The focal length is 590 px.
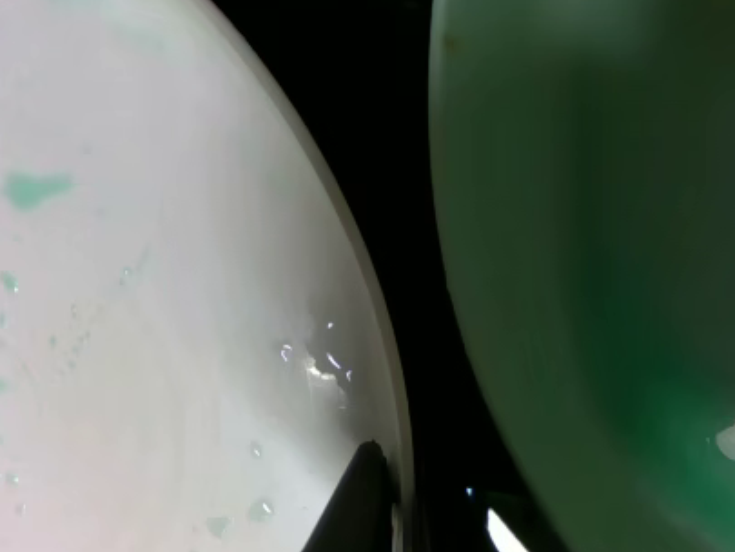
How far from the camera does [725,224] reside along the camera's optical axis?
0.083m

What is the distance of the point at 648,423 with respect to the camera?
0.088m

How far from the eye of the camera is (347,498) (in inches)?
2.87

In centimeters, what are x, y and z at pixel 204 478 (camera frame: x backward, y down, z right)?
(-11.3, 3.8, -3.1)

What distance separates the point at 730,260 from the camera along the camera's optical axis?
0.273 feet

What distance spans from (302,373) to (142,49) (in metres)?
0.060

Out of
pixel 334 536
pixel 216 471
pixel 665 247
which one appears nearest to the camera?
pixel 334 536

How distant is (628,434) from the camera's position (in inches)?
3.48

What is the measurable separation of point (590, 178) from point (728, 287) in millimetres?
26

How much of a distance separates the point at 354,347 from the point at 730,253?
0.059 meters

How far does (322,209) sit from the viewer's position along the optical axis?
0.315ft

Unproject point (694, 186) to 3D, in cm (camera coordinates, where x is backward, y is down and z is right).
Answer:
(-8.3, -1.3, 4.7)

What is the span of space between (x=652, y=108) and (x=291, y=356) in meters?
0.069

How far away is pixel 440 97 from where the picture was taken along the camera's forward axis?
8.6cm

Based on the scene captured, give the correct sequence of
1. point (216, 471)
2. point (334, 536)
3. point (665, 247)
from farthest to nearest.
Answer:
point (216, 471), point (665, 247), point (334, 536)

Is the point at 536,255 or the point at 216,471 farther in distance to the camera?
the point at 216,471

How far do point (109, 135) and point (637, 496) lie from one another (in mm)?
105

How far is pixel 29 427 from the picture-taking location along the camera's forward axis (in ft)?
0.397

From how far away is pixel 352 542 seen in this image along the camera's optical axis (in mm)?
64

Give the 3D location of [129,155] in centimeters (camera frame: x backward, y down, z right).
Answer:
(-10.3, -2.1, -4.1)

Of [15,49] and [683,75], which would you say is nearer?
[683,75]

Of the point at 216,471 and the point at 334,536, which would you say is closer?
the point at 334,536

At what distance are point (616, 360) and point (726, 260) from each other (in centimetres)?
2.1
